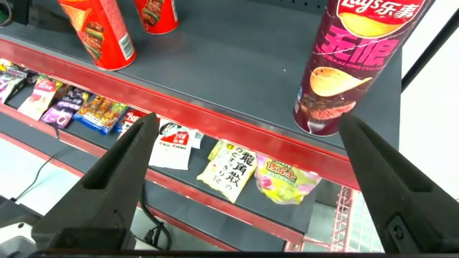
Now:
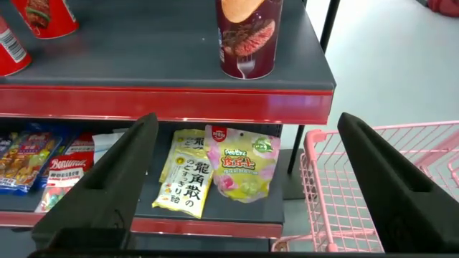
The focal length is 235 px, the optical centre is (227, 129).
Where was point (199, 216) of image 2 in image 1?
[233, 201]
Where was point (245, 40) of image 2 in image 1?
[322, 109]
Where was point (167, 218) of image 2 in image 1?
[206, 193]
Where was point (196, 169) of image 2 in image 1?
[242, 158]
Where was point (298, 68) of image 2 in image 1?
hidden
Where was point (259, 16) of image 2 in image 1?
[342, 98]
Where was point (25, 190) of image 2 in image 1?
[106, 131]
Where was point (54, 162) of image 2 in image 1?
[129, 114]
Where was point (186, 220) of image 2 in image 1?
[222, 200]
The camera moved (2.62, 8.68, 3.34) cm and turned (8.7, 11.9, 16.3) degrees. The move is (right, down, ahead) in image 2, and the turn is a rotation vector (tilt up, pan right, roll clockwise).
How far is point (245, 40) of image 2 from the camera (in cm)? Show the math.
In image 1: (322, 109)
Lens distortion: small
Without the rotation = (322, 109) rotated by (-8.7, -11.9, -16.3) degrees = (265, 127)
Parallax in y = 127 - 40 = 87 px
Pixels from centre = 127 - 129 = -2 px
Depth = (focal length × move down - pixels from centre × move ahead) / parallax = (235 × 8.68 - (-2) × 3.34) / 87 = (2039.8 - (-6.68)) / 87 = 2046.48 / 87 = 23.5 cm
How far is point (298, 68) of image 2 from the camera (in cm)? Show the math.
In image 1: hidden, so can't triangulate
Depth ≈ 27.6 cm
